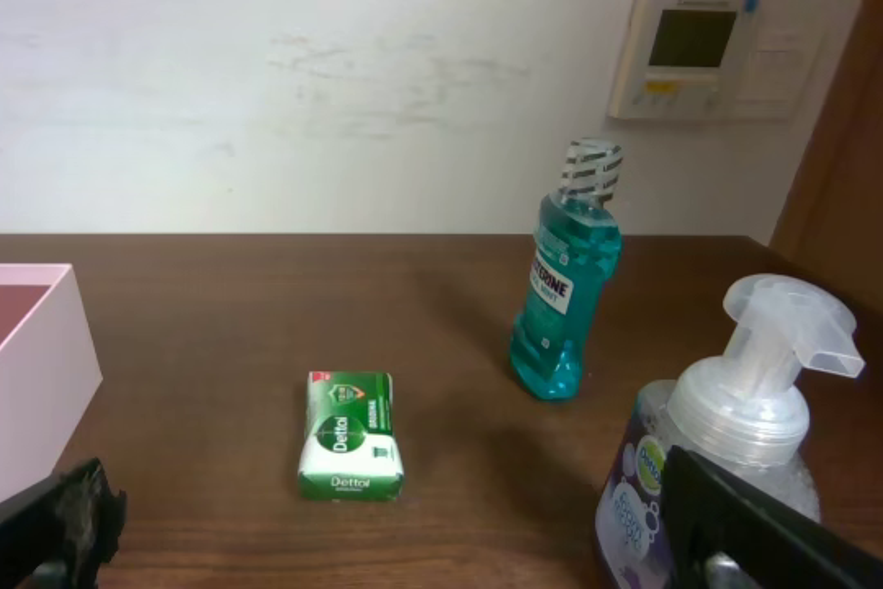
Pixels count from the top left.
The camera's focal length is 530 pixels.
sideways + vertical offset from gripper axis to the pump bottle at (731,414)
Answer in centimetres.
right: 13.4 cm / down: 4.9 cm

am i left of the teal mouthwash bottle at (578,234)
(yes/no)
yes

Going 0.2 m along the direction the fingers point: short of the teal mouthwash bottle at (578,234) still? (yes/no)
yes

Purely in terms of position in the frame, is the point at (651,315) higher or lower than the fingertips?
higher

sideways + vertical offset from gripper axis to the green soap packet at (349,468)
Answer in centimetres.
left: 0.9 cm / down: 13.4 cm

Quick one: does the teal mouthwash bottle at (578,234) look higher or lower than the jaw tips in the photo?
higher

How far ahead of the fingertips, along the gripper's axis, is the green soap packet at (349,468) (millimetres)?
148 mm

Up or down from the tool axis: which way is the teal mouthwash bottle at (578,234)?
down

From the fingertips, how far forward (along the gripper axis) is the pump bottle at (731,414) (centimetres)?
8.5 cm

